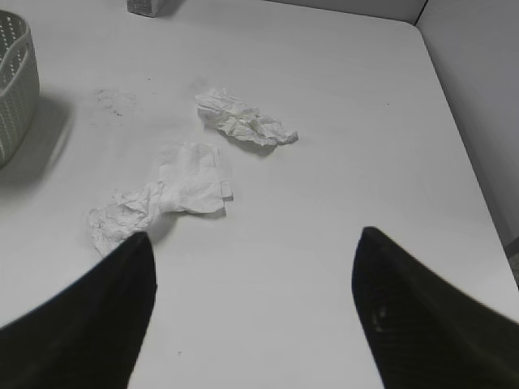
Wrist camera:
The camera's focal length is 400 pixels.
Input: How far does the waste paper at pixel <188, 187> sit to either side of the jaws? Measure in cm.
Output: left: 6.1
Input: What distance is the waste paper at pixel <188, 187> from the camera at? Measure in cm. Just the number.
Output: 37.9
